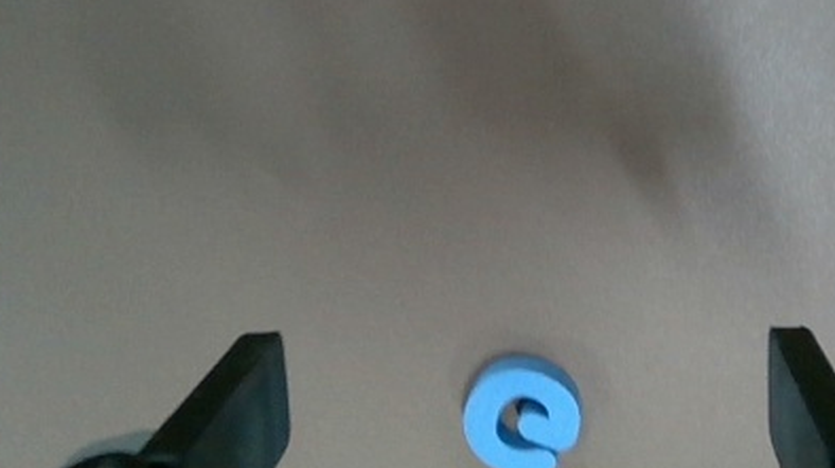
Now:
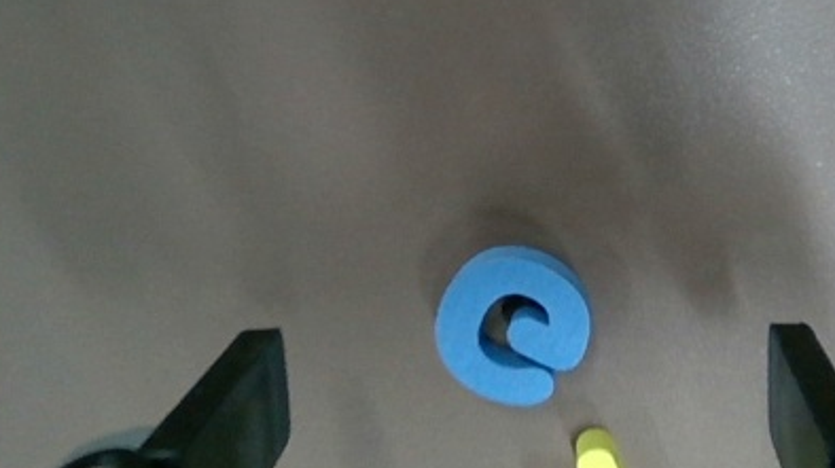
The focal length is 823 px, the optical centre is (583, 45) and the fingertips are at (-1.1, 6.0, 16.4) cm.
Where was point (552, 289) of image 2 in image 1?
[550, 391]
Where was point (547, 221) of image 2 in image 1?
[544, 337]
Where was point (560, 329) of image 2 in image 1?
[558, 421]
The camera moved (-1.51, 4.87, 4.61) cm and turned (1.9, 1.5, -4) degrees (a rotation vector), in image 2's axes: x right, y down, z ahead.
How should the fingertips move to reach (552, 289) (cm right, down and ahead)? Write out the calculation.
Same point in image 1: (550, 391)
Lens distortion: small
Without the rotation = (550, 391) rotated by (-1.9, -1.5, 4) degrees = (502, 420)
Disparity in y = 420 - 289 = 131 px
Pixels from centre = 420 - 45 = 375 px
Depth = (focal length * move down - pixels from centre * move ahead) / disparity = (823 * 4.87 - 375 * 4.61) / 131 = (4008.01 - 1728.75) / 131 = 2279.26 / 131 = 17.4 cm
Right of the camera = (x - centre x) * depth / focal length = (552 - 583) * 17.4 / 823 = -0.7 cm
Down from the camera = (y - centre y) * depth / focal length = (289 - 45) * 17.4 / 823 = 5.2 cm
Offset = (right, down, depth) - fingertips = (-0.7, 5.2, 17.4) - (-1.1, 6.0, 16.4) = (0.4, -0.8, 1.0) cm
If I closed now, would that point be between the fingertips? maybe
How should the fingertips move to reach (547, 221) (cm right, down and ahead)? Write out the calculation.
Same point in image 1: (544, 337)
Lens distortion: small
Without the rotation = (544, 337) rotated by (-1.9, -1.5, 4) degrees = (500, 364)
Disparity in y = 364 - 221 = 143 px
Pixels from centre = 364 - 45 = 319 px
Depth = (focal length * move down - pixels from centre * move ahead) / disparity = (823 * 4.87 - 319 * 4.61) / 143 = (4008.01 - 1470.59) / 143 = 2537.42 / 143 = 17.7 cm
Right of the camera = (x - centre x) * depth / focal length = (547 - 583) * 17.7 / 823 = -0.8 cm
Down from the camera = (y - centre y) * depth / focal length = (221 - 45) * 17.7 / 823 = 3.8 cm
Offset = (right, down, depth) - fingertips = (-0.8, 3.8, 17.7) - (-1.1, 6.0, 16.4) = (0.3, -2.2, 1.3) cm
If I closed now, would that point be between the fingertips? no
